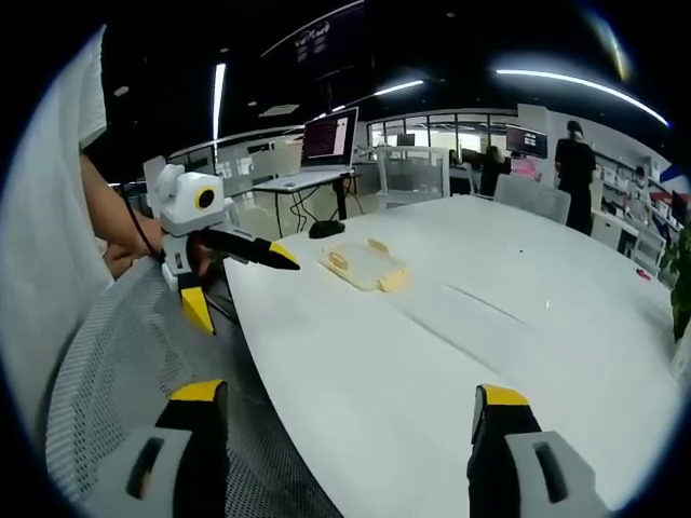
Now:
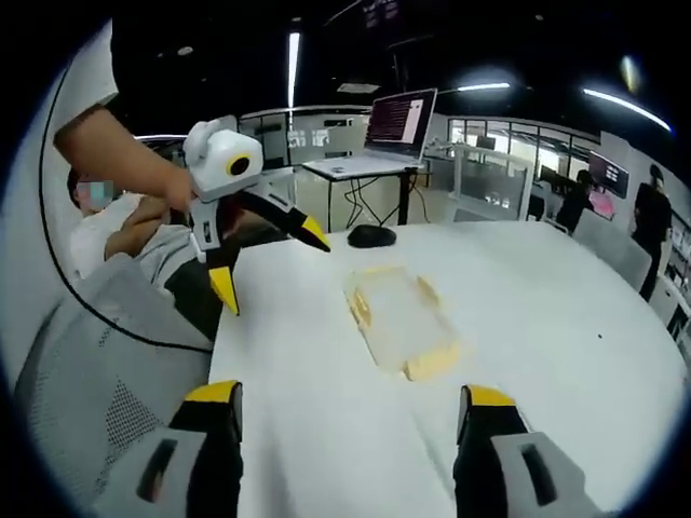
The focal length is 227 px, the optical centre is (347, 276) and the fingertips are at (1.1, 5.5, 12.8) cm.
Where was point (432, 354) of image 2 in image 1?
[393, 274]
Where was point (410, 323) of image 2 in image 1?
[373, 266]
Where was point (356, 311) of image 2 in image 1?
[333, 266]
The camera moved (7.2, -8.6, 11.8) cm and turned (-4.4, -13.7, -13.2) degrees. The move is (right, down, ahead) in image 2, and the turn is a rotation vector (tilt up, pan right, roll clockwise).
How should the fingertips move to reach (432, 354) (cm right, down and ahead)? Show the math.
In image 1: (393, 274)
Lens distortion: too large to triangulate
Depth ≈ 22.3 cm
Right of the camera ≈ 9.2 cm
Down from the camera ≈ 8.4 cm
Offset = (right, down, depth) - fingertips = (9.2, 8.4, 22.3) - (1.1, 5.5, 12.8) = (8.1, 2.9, 9.5) cm
Would the fingertips close on that exact spot? no
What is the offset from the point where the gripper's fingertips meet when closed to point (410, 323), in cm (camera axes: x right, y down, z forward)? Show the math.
In image 1: (373, 266)
Lens distortion: small
Corrected for the turn = (373, 266) rotated by (4.4, 13.7, 13.2) degrees = (434, 261)
Disparity in y = 261 - 323 = -62 px
Pixels from centre = 261 - 276 = -15 px
Depth = (focal length * move down - pixels from centre * move ahead) / disparity = (227 * (-8.6) - (-15) * 11.8) / (-62) = (-1952.2 - (-177)) / (-62) = -1775.2 / (-62) = 28.6 cm
Right of the camera ≈ 8.3 cm
Down from the camera ≈ 6.2 cm
Offset = (right, down, depth) - fingertips = (8.3, 6.2, 28.6) - (1.1, 5.5, 12.8) = (7.2, 0.7, 15.8) cm
Would the fingertips close on that exact spot? no
